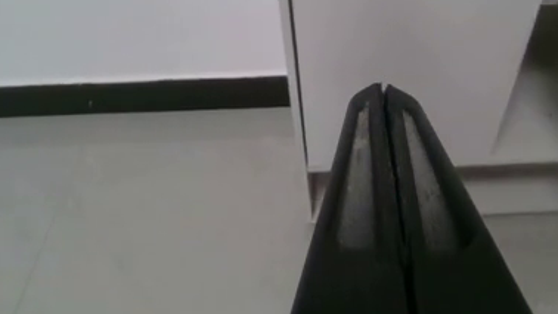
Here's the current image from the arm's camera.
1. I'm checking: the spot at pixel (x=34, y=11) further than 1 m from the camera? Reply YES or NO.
NO
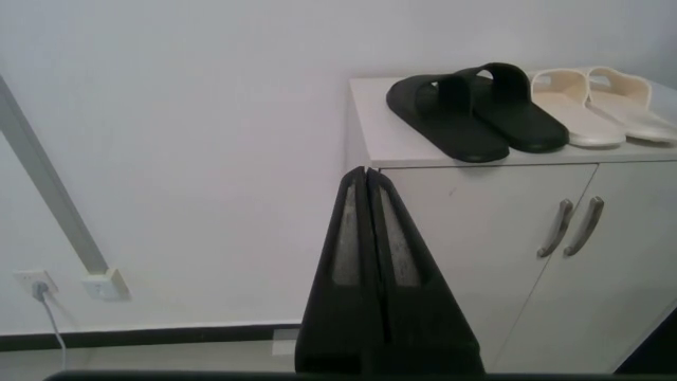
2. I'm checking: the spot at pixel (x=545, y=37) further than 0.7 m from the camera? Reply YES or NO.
NO
